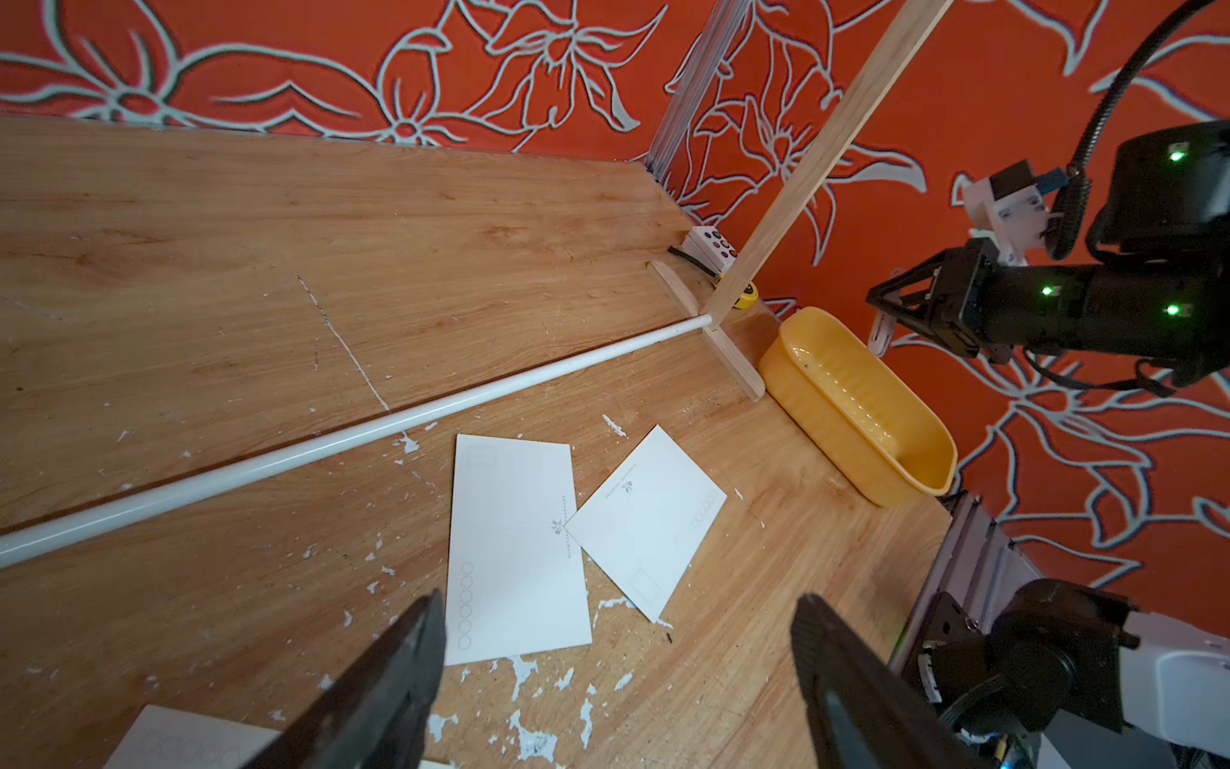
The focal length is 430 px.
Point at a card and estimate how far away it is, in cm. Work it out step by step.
Position in the image: (642, 524)
Opposite edges: (607, 479), (692, 557)
Size in pixels = √((692 - 607)² + (557 - 479)²) = 115 px
Physical size ≈ 9.3 cm
Distance = focal length × physical size / size in pixels = 430 × 9.3 / 115 = 34.8 cm
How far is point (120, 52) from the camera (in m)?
0.36
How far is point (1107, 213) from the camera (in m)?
0.28
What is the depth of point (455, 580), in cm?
27.9
